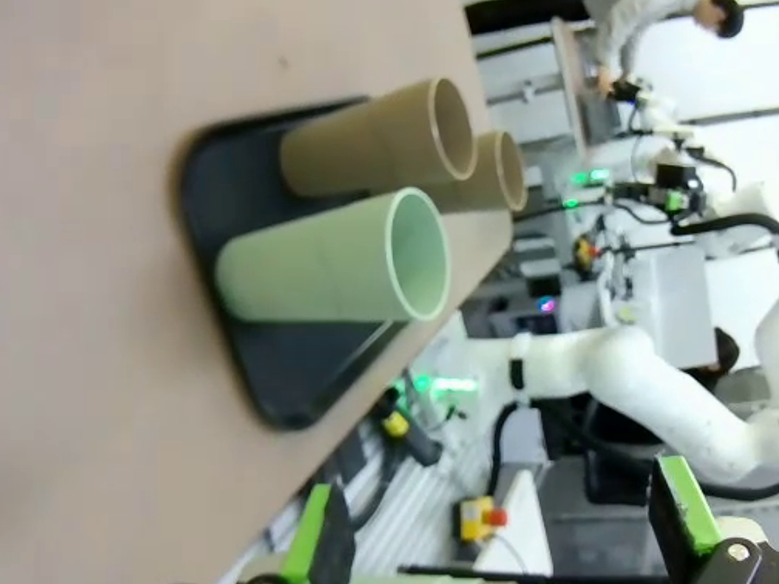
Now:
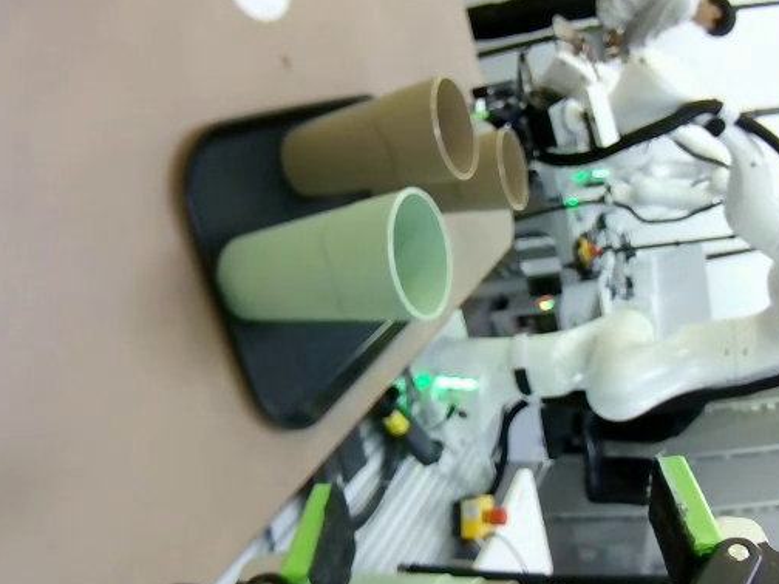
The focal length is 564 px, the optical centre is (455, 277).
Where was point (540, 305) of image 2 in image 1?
[539, 306]
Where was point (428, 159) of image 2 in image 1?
[427, 160]
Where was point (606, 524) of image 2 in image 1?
[607, 525]
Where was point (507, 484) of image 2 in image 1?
[507, 485]
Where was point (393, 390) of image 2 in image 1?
[392, 391]
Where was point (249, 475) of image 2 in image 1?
[248, 476]
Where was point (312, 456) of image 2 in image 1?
[312, 457]
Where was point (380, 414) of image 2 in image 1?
[380, 416]
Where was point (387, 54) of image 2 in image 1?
[385, 56]
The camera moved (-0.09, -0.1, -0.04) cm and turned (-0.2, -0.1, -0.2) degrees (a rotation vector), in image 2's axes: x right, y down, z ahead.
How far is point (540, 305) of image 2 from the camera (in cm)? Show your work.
Same point in image 1: (539, 306)
Lens distortion: small
Without the rotation = (539, 306) rotated by (0.2, 0.1, 0.2) degrees = (540, 304)
Parallax in y = 304 − 305 = -1 px, too small to triangulate
Depth ≈ 305.3 cm
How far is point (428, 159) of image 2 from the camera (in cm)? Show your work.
Same point in image 1: (427, 160)
Lens distortion: small
Without the rotation = (427, 160) rotated by (0.2, 0.1, 0.2) degrees = (428, 158)
Parallax in y = 158 − 159 = -1 px, too small to triangulate
Depth ≈ 42.0 cm
